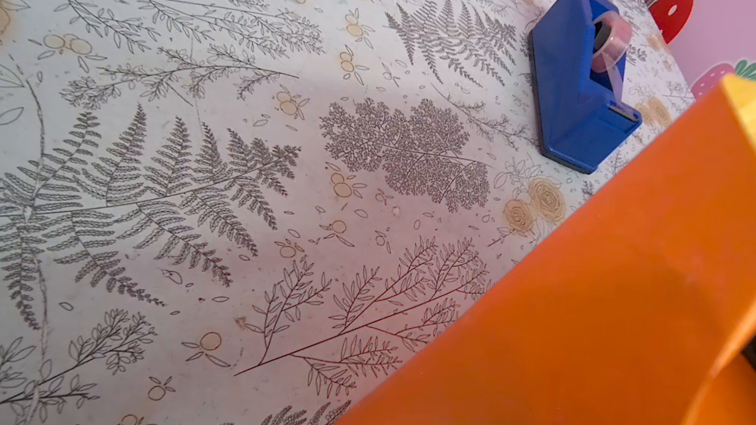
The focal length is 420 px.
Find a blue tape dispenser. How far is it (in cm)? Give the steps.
Pixel: (580, 37)
Endpoints: (534, 82), (623, 72)
Apparent span = √((623 - 534)² + (82 - 72)²) = 90 px
Actual span ≈ 7.7 cm
Distance = focal length · actual span / apparent span = 420 · 7.7 / 90 = 35.9 cm
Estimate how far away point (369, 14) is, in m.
0.337
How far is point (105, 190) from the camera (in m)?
0.200
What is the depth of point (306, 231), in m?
0.240
